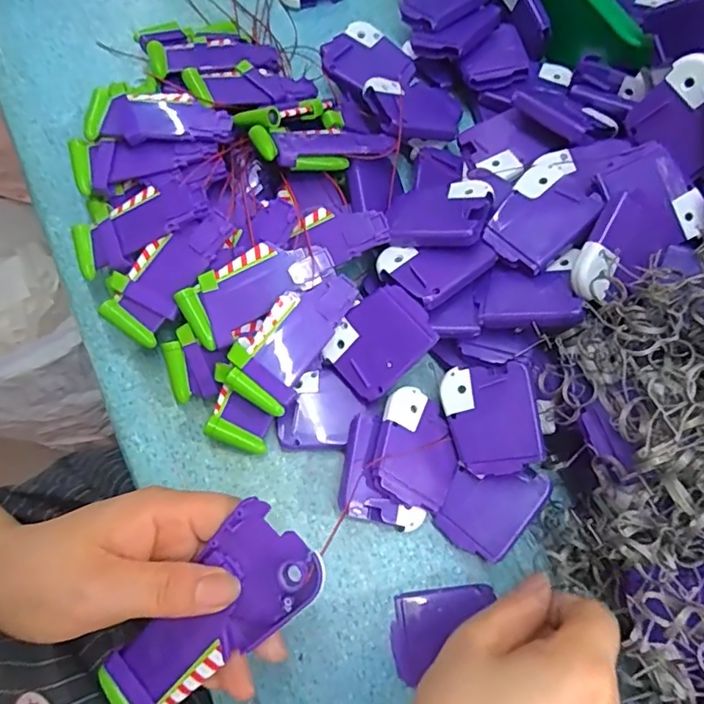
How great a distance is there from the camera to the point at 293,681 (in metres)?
0.289

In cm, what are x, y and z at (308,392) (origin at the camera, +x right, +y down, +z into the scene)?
(-2.7, 2.5, 32.9)

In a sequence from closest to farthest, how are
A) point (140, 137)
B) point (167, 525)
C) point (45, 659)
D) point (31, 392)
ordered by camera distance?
1. point (167, 525)
2. point (45, 659)
3. point (140, 137)
4. point (31, 392)

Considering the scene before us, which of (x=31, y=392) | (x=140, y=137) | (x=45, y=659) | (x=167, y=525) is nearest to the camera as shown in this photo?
(x=167, y=525)

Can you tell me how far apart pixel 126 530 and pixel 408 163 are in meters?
0.300

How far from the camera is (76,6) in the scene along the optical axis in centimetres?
43.4

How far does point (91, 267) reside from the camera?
326 millimetres

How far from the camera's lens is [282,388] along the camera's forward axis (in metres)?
0.307

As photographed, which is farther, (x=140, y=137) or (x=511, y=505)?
(x=140, y=137)

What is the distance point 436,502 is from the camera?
30.2cm

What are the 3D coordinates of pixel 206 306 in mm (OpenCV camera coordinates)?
(-84, -26, 310)

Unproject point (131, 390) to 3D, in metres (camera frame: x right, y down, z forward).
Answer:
(-0.137, 0.024, 0.335)

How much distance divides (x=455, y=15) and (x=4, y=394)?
2.137 feet

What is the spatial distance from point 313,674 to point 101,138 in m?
0.339

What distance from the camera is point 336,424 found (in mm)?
322

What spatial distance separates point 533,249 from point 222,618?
0.250m

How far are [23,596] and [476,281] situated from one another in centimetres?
27.2

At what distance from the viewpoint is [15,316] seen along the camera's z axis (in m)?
0.772

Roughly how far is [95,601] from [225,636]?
0.060 m

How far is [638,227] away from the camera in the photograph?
11.46 inches

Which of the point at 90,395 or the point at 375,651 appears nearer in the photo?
the point at 375,651

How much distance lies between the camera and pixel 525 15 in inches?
15.23

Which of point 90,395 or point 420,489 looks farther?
point 90,395
